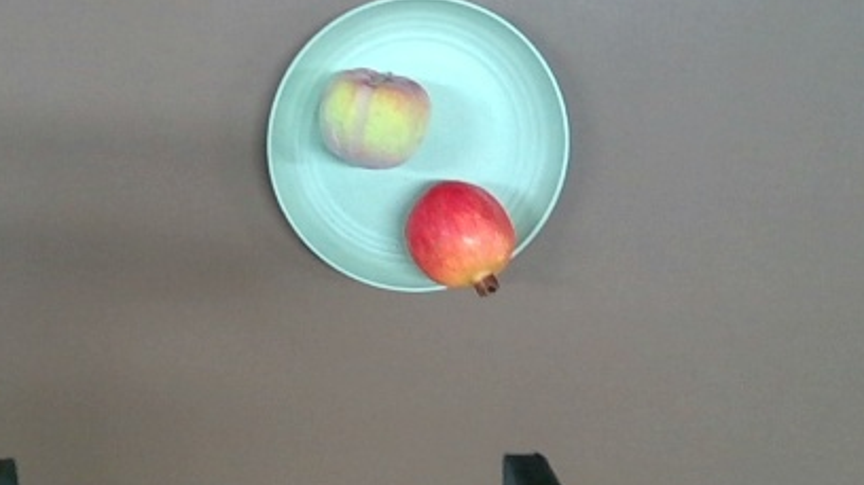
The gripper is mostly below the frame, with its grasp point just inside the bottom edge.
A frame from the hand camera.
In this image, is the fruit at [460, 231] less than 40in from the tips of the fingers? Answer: yep
